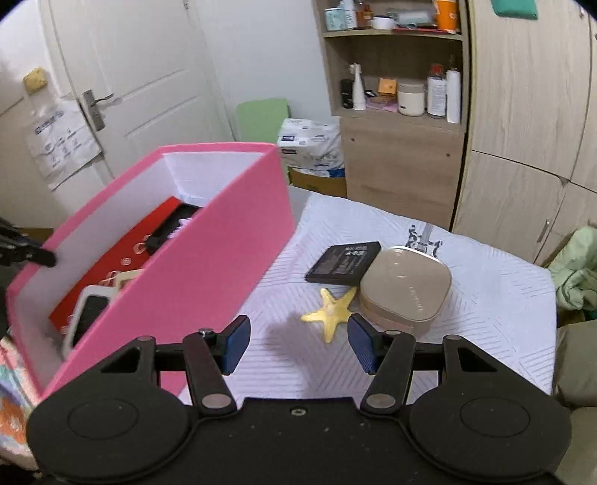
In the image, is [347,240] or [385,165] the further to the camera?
[385,165]

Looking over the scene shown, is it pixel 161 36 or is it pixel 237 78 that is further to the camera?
pixel 237 78

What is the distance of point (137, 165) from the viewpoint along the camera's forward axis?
0.320 meters

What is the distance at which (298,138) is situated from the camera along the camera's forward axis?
118.4 centimetres

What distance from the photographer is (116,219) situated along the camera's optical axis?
311 millimetres

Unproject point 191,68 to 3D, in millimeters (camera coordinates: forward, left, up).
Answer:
(1199, 575, 1033)

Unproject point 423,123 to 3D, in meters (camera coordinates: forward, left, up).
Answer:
(0.777, -0.418, 0.437)

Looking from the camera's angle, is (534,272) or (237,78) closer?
(534,272)

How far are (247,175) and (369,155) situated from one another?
86.4 centimetres

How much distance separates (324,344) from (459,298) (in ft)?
0.436

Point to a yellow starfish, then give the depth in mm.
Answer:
(332, 310), 232 mm

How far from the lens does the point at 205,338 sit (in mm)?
94

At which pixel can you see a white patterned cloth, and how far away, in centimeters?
(466, 299), 22.2 centimeters

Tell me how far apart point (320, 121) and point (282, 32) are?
1.718 feet

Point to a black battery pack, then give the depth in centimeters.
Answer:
(343,263), 24.7 centimeters

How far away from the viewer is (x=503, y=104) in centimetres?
54.5

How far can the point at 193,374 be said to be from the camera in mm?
65

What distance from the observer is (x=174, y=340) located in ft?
0.630

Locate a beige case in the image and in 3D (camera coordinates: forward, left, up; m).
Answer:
[405,287], at (0.215, -0.089, -0.026)

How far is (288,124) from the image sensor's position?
3.973ft

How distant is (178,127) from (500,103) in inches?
56.50
